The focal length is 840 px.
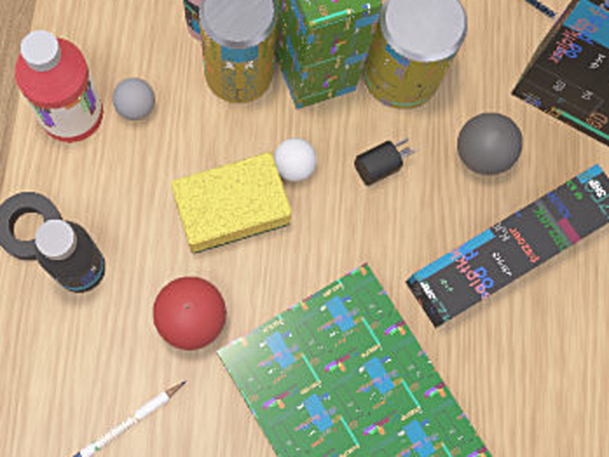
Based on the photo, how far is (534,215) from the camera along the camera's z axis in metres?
0.76

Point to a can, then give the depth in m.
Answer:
(238,39), 0.689 m

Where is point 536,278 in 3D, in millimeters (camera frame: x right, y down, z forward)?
(208, 45, 783)

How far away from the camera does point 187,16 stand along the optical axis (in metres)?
0.79

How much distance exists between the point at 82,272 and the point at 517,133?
1.302ft

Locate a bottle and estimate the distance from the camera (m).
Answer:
(68, 255), 0.656 m

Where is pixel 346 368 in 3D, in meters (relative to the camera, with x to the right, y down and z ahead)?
(0.035, 0.120, 0.723)

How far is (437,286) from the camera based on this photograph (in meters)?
0.74

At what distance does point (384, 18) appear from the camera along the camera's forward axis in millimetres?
718

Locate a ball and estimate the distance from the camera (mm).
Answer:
(295, 159), 754 mm

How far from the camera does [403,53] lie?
0.71 meters

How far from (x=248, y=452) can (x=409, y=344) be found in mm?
166

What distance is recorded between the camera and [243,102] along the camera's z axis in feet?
2.62

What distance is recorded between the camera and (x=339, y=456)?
704 millimetres

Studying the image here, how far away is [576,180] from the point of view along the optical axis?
2.530 feet
